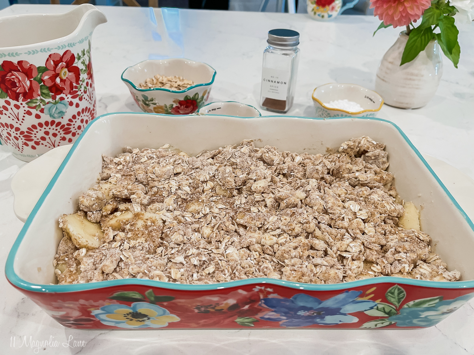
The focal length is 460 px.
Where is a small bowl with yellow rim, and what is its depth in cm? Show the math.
Location: (345, 101)
Opposite edges: (312, 98), (382, 102)
Apparent size = √((382 − 312)² + (102 − 98)²) = 70 px
True size ≈ 9.0 cm
Distance = focal length × true size ÷ apparent size = 460 × 9.0 ÷ 70 = 59.1 cm
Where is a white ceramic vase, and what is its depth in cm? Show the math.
Location: (409, 75)
Opposite edges: (384, 99), (439, 45)
Apparent size = √((439 − 384)² + (99 − 45)²) = 77 px
True size ≈ 10.2 cm
Distance = focal length × true size ÷ apparent size = 460 × 10.2 ÷ 77 = 60.9 cm
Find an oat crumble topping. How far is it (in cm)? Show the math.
Location: (244, 219)
Opposite edges: (62, 219), (423, 233)
Apparent size = √((423 − 62)² + (233 − 219)²) = 361 px
True size ≈ 32.1 cm
Distance = focal length × true size ÷ apparent size = 460 × 32.1 ÷ 361 = 40.9 cm
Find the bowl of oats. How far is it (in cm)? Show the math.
Location: (170, 85)
Opposite edges: (123, 81), (211, 86)
Apparent size = √((211 − 123)² + (86 − 81)²) = 88 px
True size ≈ 11.1 cm
Distance = focal length × true size ÷ apparent size = 460 × 11.1 ÷ 88 = 58.0 cm
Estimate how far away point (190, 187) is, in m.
0.44
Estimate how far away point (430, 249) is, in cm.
40.2
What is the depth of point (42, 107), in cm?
46.3
